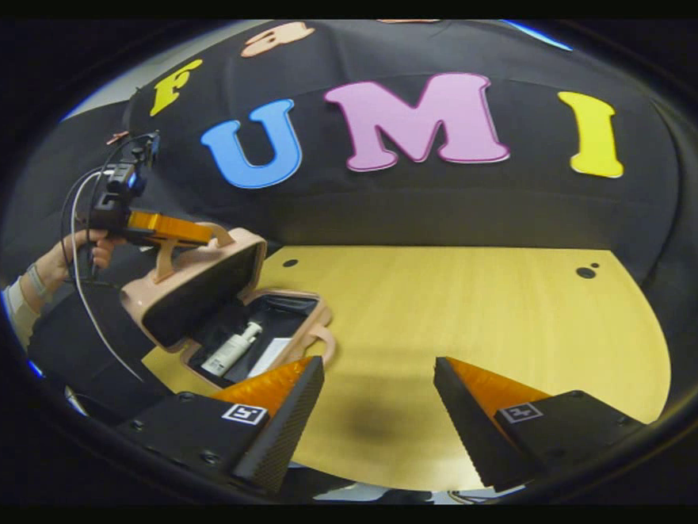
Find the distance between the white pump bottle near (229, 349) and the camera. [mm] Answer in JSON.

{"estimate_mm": 396}

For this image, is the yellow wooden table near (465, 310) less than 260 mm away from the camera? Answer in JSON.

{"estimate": false}

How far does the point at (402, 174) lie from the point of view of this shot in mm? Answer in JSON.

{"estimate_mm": 520}

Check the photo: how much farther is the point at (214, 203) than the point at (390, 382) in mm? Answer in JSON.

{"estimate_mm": 372}

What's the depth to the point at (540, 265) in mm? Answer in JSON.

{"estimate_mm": 449}

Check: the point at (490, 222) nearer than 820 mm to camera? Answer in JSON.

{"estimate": true}

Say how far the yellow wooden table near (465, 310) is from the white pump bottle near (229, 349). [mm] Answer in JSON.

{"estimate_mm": 473}

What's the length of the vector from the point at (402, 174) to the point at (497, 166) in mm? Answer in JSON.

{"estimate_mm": 228}

